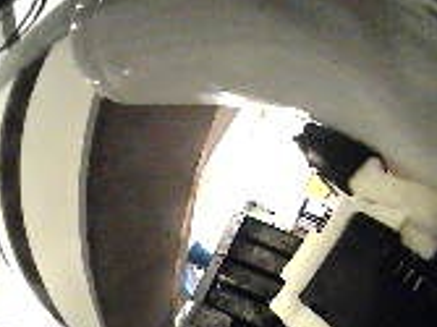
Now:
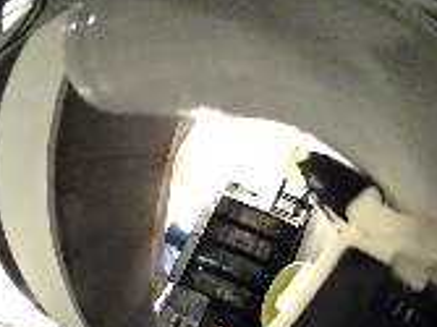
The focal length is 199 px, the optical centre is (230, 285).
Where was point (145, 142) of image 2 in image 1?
[170, 161]
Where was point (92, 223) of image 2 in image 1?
[120, 241]
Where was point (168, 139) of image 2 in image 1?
[192, 160]
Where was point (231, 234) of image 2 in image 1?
[252, 253]
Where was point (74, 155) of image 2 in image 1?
[104, 173]
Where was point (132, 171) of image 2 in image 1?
[159, 191]
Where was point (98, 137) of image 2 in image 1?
[127, 156]
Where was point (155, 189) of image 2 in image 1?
[180, 209]
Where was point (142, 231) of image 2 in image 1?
[166, 250]
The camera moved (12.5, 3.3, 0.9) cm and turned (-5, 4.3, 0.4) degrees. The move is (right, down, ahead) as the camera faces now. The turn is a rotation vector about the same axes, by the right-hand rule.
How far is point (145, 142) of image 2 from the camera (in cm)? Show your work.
Match in image 1: (170, 161)
Lens distortion: too large to triangulate
Estimated depth ≈ 177.7 cm
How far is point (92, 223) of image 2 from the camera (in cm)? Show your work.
Match in image 1: (120, 241)
Lens distortion: too large to triangulate
Estimated depth ≈ 171.5 cm
